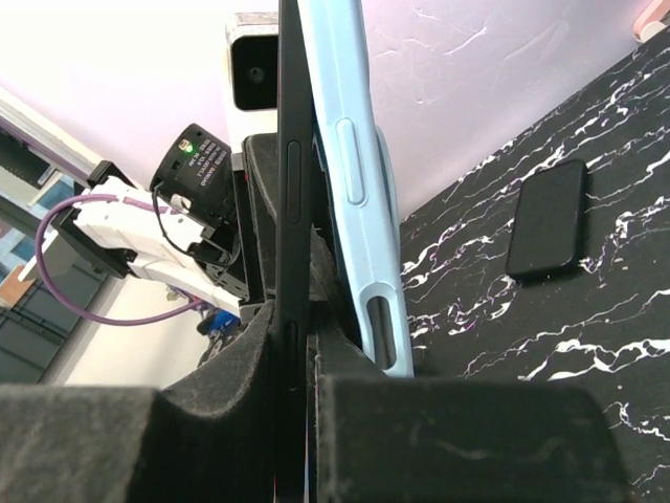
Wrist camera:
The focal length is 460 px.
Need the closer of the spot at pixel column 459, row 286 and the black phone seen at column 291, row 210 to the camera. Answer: the black phone seen at column 291, row 210
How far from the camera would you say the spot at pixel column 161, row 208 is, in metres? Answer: 0.423 metres
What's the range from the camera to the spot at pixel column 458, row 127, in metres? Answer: 0.678 metres
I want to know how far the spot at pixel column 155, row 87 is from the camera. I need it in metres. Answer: 0.663 metres
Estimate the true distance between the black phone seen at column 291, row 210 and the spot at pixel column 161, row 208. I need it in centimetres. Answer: 35.3 centimetres
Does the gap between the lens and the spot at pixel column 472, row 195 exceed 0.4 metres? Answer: yes
